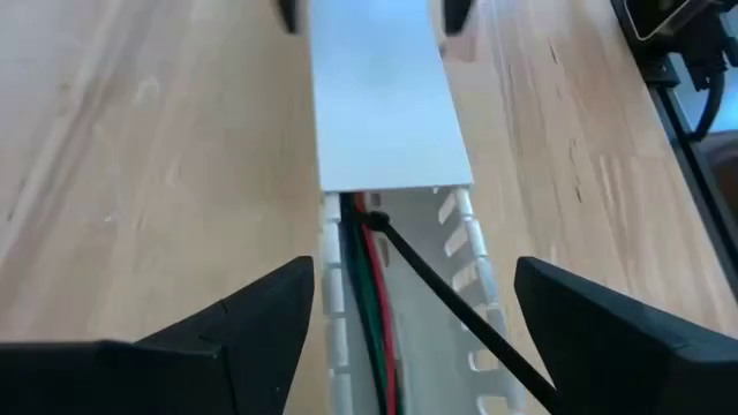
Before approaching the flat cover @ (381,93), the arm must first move 0.007 m to the left and 0.049 m up.
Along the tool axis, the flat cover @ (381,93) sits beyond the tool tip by 0.043 m.
